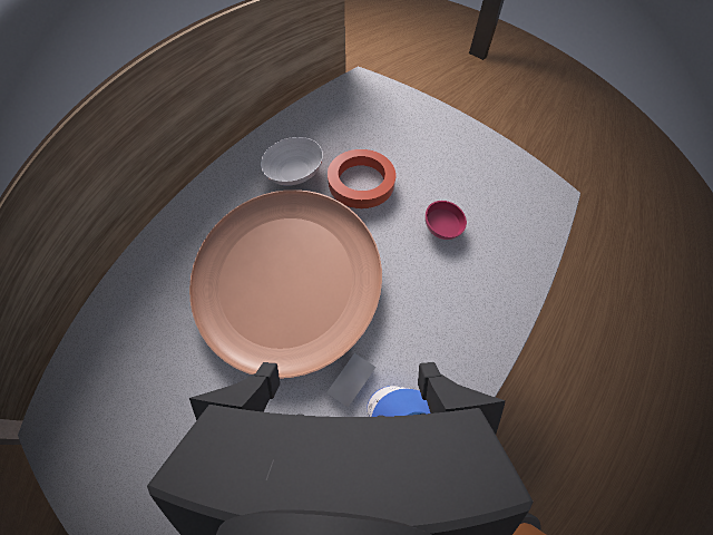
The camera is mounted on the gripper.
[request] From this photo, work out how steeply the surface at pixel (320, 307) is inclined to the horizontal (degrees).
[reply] 0
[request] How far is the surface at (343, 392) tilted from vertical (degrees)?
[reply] 90
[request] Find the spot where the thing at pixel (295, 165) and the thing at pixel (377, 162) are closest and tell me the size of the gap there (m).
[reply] 0.013
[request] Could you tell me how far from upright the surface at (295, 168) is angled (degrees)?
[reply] 90
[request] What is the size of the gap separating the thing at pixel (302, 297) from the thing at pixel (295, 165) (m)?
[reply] 0.010
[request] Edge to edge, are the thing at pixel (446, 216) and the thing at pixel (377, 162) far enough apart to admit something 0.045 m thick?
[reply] Yep.
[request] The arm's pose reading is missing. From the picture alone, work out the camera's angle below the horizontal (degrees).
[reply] 68
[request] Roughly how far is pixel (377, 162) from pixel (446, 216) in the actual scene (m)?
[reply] 0.146
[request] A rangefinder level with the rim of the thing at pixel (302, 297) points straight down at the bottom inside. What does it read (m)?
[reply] 0.021
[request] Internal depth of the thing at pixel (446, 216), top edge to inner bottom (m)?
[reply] 0.015
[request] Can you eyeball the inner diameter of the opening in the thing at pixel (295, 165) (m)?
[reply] 0.103
